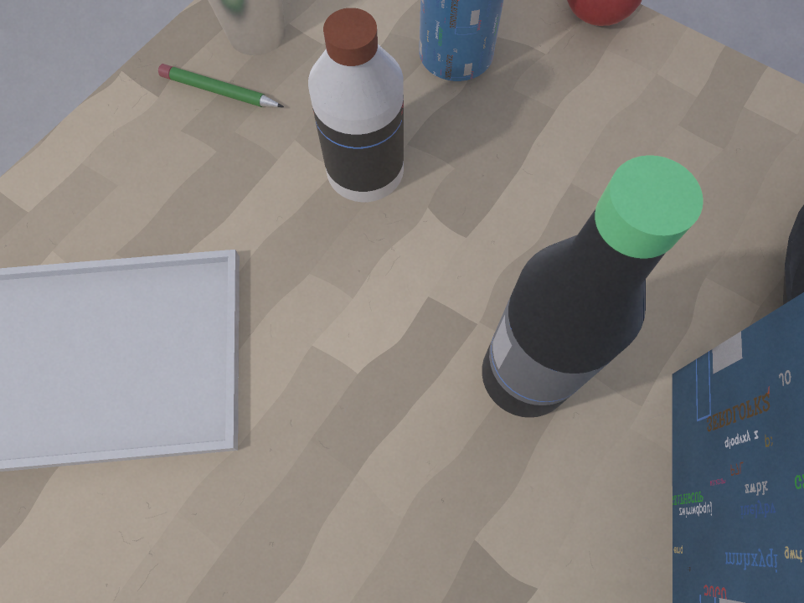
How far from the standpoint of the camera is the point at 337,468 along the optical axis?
39.5 centimetres

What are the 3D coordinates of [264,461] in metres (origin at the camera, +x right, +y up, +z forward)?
(-0.088, -0.103, 0.397)

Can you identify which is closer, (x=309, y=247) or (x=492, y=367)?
(x=492, y=367)

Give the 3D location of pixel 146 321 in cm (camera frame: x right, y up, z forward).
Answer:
(-17.7, -1.4, 42.8)

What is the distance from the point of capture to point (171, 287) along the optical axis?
43.7cm

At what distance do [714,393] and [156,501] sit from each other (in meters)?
0.34

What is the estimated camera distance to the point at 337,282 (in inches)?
17.38

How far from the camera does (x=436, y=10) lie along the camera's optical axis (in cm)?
44.0

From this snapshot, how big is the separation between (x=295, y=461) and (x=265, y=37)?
334 millimetres

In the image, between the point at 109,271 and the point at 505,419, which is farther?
the point at 109,271

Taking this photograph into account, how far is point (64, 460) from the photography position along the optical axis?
38.6 centimetres

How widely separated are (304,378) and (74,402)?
151 millimetres

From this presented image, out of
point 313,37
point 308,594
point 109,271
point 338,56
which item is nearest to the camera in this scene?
point 338,56

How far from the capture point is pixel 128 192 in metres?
0.47

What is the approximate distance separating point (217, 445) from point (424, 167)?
251 millimetres

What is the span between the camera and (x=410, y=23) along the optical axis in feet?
1.73

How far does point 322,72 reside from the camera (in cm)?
36.8

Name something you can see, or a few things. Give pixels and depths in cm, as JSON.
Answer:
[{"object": "bottle", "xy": [358, 108], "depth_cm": 37.0}]
